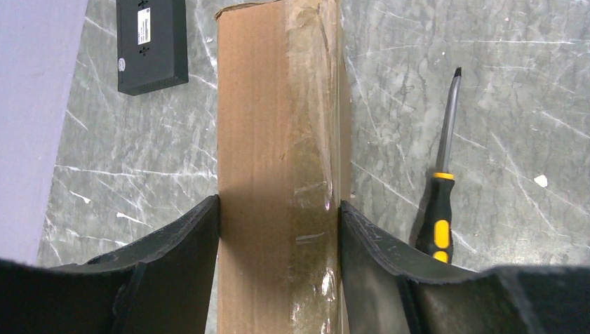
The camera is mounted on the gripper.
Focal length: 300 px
**Question:** Identify the one closer to the camera: point 566,144 or point 265,194.
**Answer:** point 265,194

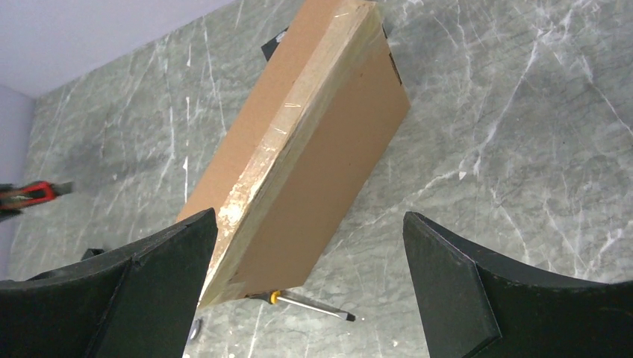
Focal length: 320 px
**Question:** Identify the one closer to the camera: point 290,218 or point 334,79.
**Answer:** point 334,79

